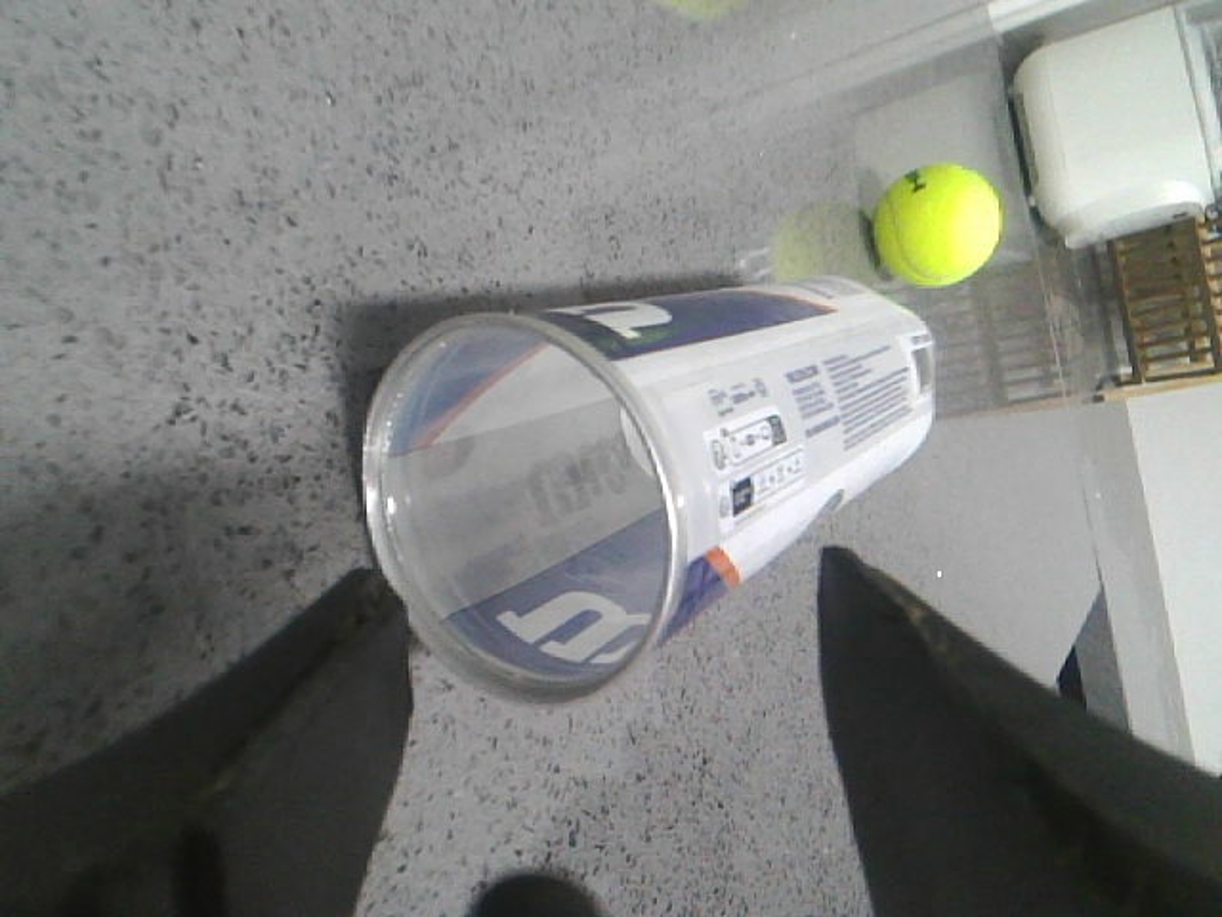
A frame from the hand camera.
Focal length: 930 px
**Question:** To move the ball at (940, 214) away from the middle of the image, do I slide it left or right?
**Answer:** right

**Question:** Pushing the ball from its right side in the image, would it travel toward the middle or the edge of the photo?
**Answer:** the middle

